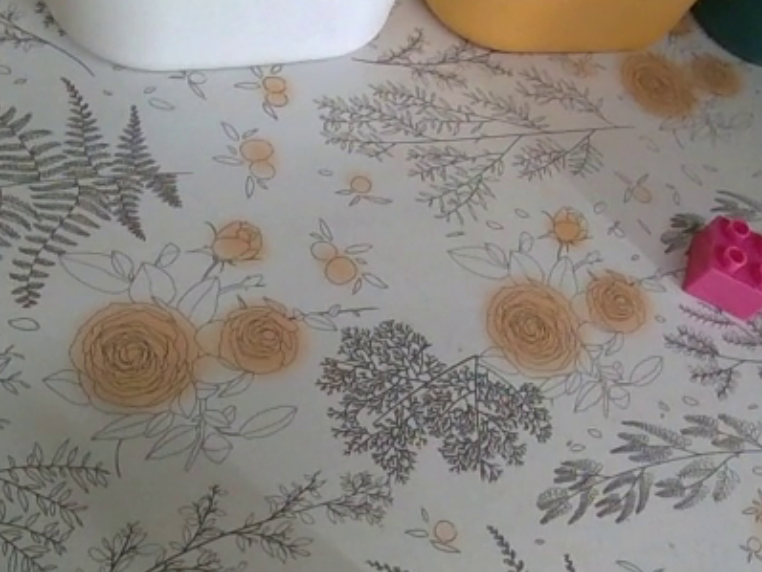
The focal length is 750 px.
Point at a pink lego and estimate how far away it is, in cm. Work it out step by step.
Location: (732, 272)
Edges: (716, 305), (752, 231)
Span in the image = sqrt((752 - 716)**2 + (305 - 231)**2) = 82 px
Actual span ~ 3.5 cm
Distance = focal length * actual span / span in the image = 750 * 3.5 / 82 = 32.0 cm
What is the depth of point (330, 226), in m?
0.286
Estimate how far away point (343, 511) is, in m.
0.239
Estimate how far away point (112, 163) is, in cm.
27.4
